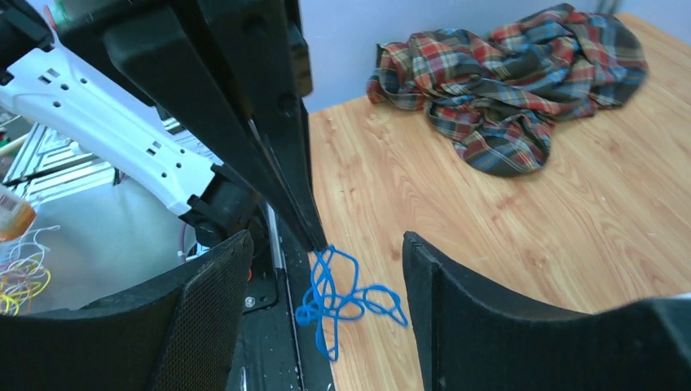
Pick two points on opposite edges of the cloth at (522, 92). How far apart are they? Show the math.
Physical size ≈ 34.4 cm
Edge pixels: (426, 112), (647, 67)
Size in pixels = √((647 - 426)² + (112 - 67)²) = 226 px
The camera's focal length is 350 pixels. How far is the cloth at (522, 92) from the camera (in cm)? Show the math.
Distance = focal length · physical size / size in pixels = 350 · 34.4 / 226 = 53.3 cm
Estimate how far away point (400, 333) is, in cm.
40.4
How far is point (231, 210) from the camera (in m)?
0.402
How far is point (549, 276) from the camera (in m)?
0.408
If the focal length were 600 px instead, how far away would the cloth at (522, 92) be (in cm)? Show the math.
Distance = focal length · physical size / size in pixels = 600 · 34.4 / 226 = 91.3 cm
